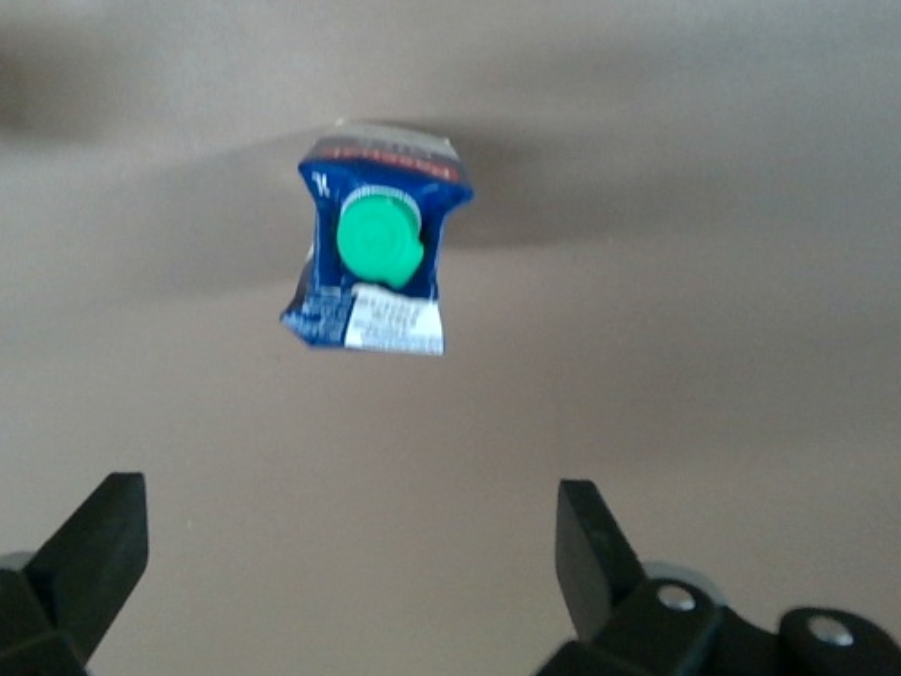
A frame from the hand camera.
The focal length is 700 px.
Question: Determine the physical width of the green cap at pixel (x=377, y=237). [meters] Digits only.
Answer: 0.03

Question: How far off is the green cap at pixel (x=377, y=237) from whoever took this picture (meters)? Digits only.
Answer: 0.26

